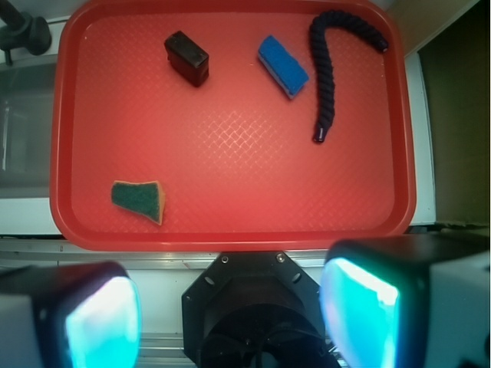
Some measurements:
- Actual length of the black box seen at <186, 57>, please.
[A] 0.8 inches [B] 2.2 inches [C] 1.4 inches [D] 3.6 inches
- B
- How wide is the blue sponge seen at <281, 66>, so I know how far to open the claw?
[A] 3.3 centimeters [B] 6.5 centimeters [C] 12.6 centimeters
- A
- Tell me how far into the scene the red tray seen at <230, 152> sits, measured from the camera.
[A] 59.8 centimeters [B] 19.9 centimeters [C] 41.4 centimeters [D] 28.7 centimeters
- D
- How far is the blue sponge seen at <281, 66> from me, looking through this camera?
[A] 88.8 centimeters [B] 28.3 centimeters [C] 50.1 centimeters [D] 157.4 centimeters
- B
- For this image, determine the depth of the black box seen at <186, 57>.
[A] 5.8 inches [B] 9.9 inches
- B
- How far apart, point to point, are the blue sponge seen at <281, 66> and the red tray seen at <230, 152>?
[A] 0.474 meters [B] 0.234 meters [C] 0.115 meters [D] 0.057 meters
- C
